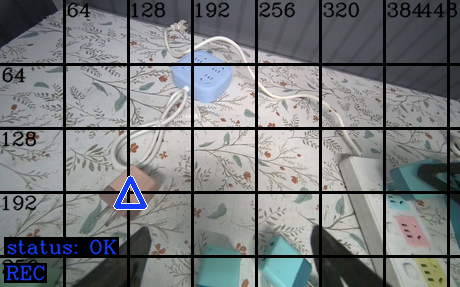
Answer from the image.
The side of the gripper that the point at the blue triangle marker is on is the left.
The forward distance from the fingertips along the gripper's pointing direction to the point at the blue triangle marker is 0.080m.
